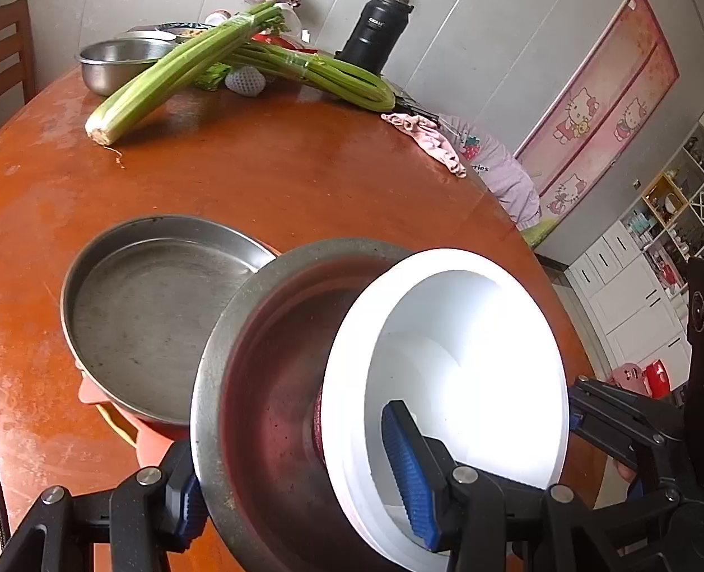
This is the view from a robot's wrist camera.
Prompt: checking depth order, pixel 542,278 or the white bowl located at 455,376 nearer the camera?
Response: white bowl located at 455,376

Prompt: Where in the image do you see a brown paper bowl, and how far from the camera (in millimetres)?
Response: Not in this picture

